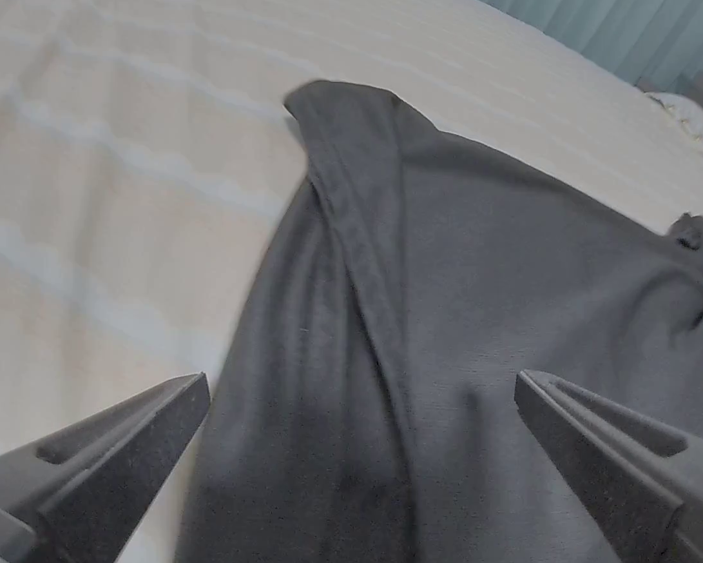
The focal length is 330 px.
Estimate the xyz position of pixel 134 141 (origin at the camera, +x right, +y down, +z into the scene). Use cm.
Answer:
(-12.2, -7.3, 15.5)

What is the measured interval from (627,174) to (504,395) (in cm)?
39.1

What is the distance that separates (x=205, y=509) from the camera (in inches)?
3.73

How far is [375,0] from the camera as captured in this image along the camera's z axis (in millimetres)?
419

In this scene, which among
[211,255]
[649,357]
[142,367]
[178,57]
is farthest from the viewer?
[178,57]

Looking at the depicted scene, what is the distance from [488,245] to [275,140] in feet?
0.46

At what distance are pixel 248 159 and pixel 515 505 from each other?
20.6 cm

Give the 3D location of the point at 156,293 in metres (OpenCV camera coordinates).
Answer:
(-0.079, 0.007, 0.126)

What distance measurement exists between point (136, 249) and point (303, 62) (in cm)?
21.0

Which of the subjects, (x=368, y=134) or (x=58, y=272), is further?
(x=368, y=134)

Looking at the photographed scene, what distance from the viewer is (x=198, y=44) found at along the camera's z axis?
0.709ft

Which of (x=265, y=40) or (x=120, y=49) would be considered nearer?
(x=120, y=49)

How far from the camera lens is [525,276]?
0.563 ft

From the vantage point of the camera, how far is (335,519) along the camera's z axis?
100 mm

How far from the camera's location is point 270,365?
121 millimetres

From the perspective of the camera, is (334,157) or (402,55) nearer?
(334,157)

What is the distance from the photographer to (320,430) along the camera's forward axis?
0.376ft

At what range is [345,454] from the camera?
11.2 cm

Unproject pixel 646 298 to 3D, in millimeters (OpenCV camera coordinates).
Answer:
(212, 22, 195)

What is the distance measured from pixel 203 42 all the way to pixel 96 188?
0.570 ft

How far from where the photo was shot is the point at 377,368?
13.1 cm

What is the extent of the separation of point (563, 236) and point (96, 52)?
0.37 meters

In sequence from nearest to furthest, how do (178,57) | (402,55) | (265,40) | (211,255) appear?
1. (211,255)
2. (178,57)
3. (265,40)
4. (402,55)
